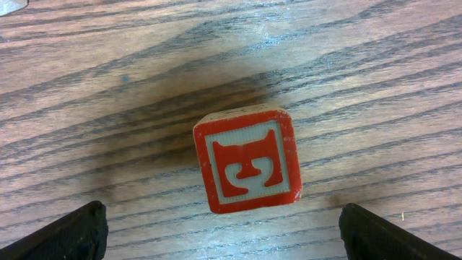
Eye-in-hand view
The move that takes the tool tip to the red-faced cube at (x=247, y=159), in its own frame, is 6mm right, 33mm up and 11mm back.
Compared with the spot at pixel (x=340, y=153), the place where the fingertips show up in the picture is lower.
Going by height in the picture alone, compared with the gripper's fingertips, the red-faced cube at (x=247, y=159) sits higher.
